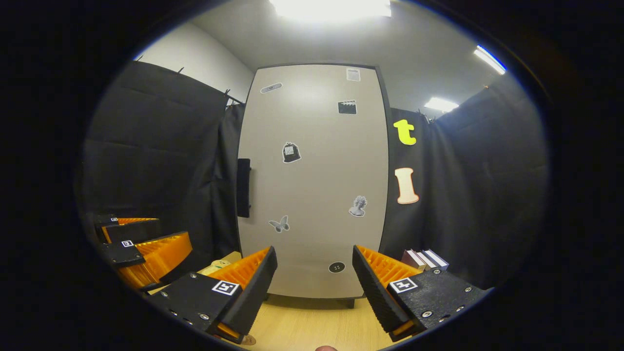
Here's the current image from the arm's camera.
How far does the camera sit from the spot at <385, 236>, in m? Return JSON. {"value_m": 0.309}
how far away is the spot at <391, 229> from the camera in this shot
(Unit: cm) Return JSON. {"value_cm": 81.8}
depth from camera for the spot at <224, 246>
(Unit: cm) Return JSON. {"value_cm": 73.0}
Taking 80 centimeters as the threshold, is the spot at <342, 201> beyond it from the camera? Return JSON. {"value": false}
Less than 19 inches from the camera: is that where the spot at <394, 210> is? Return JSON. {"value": false}
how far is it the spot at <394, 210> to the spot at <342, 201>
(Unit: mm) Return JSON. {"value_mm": 721}
